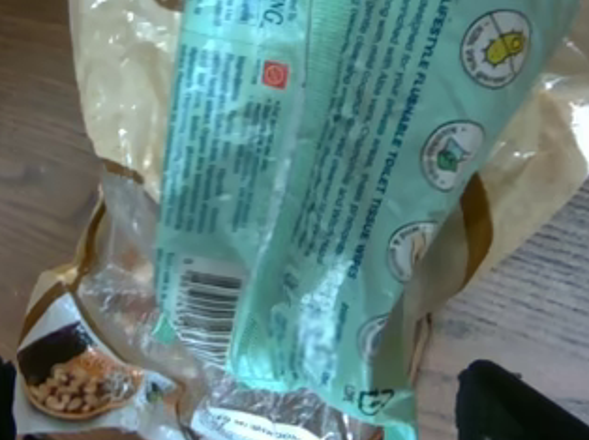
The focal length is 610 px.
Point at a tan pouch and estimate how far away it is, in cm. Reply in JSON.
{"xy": [117, 55], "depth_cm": 15.6}
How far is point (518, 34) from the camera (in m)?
0.10
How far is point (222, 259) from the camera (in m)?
0.13
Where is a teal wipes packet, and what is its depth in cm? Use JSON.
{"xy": [351, 113], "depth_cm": 11.1}
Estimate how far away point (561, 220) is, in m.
0.14
